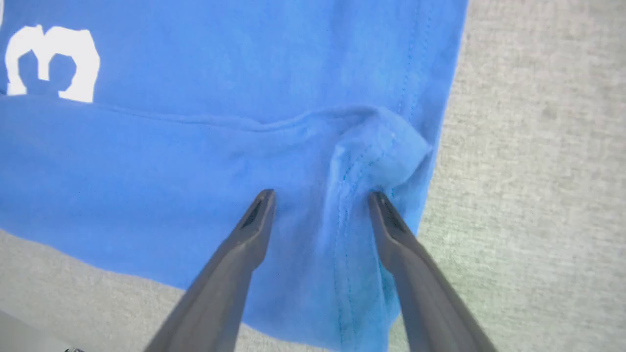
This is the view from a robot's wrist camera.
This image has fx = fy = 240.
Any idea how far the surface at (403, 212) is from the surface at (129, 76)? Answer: Around 15.2 centimeters.
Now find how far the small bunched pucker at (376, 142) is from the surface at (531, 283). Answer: Around 8.4 centimeters.
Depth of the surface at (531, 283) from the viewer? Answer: Around 9.2 centimeters.
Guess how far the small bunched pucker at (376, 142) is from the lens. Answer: Around 8.8 centimeters.
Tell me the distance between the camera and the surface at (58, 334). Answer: Around 17.1 centimeters.
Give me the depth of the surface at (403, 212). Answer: Around 9.8 centimeters.
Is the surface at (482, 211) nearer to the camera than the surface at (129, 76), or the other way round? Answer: The surface at (482, 211).
